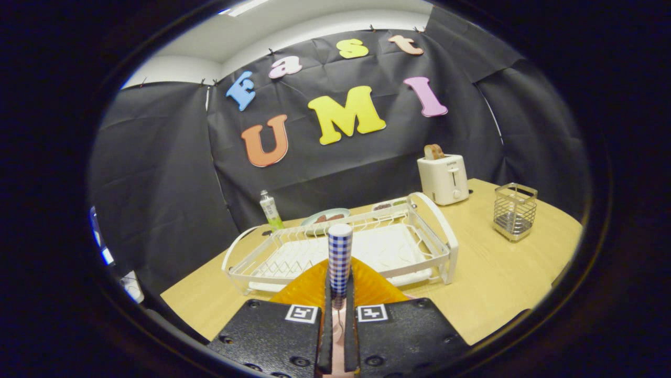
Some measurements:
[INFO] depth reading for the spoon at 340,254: 9.0 centimetres.
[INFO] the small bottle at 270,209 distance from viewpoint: 61.0 centimetres.
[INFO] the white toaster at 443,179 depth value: 45.6 centimetres.
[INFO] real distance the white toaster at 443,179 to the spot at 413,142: 38.6 centimetres.
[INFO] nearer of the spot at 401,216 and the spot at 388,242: The spot at 388,242.
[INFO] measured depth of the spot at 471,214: 35.6 centimetres.
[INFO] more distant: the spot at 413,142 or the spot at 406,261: The spot at 413,142.
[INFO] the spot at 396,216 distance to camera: 50.9 centimetres.
